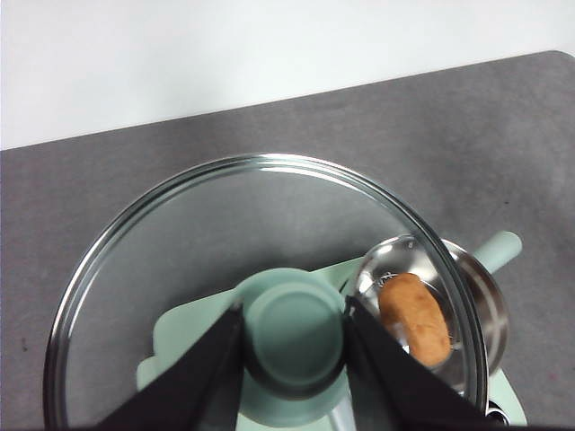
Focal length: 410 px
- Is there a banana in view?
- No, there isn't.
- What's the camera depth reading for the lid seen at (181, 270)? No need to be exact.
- About 50 cm.
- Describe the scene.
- Dark gripper fingers are at the bottom of the view, around the pale green knob of a clear, round lid. Beyond and beneath the lid are pale green items and a shiny metal bowl-like container with an orange-brown object in it. They rest on a dark grey surface, with a plain white area at the top.
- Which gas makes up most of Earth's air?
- Nitrogen.
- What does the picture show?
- A gripper holds a clear lid with a green knob above a dark surface with a metal bowl and some pale green items.
